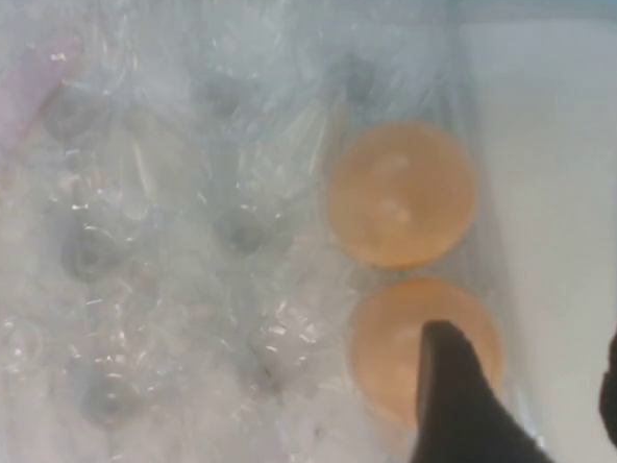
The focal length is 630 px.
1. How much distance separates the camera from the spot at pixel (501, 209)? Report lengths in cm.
about 23.0 centimetres
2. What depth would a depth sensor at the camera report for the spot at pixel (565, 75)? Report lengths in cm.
about 24.4 centimetres
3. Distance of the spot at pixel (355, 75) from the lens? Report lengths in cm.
about 22.8 centimetres
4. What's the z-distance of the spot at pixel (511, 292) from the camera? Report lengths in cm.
about 22.5 centimetres
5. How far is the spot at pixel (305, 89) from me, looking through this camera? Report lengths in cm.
about 22.4 centimetres
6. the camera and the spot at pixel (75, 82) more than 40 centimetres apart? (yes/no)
no
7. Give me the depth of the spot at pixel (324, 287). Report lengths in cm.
about 21.3 centimetres
